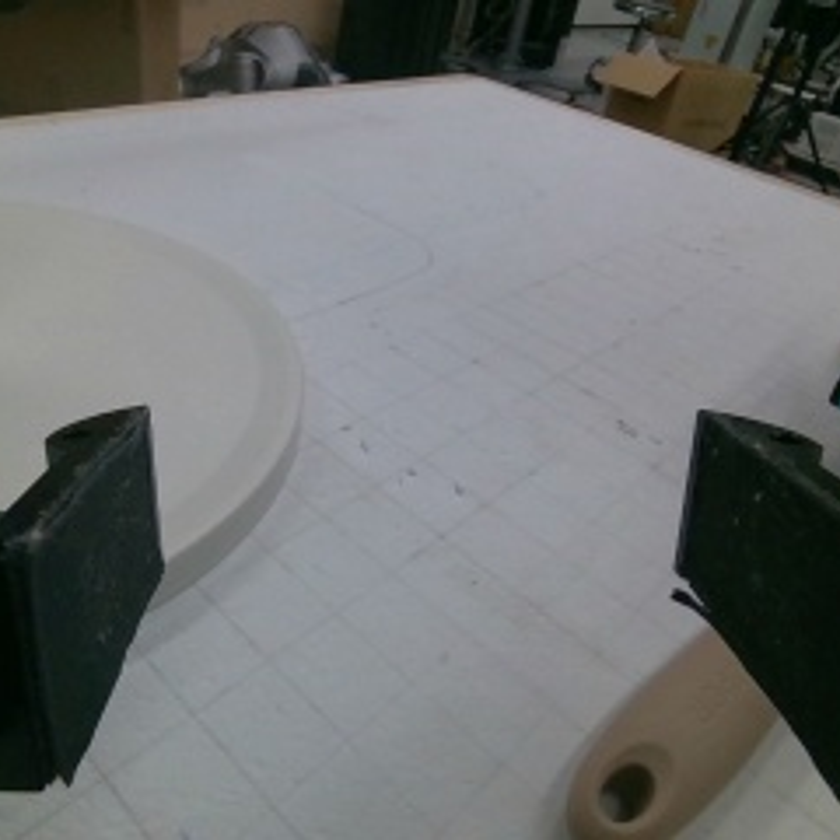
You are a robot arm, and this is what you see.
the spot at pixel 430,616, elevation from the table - 0.0 centimetres
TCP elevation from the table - 6.6 centimetres
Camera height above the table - 13.8 centimetres
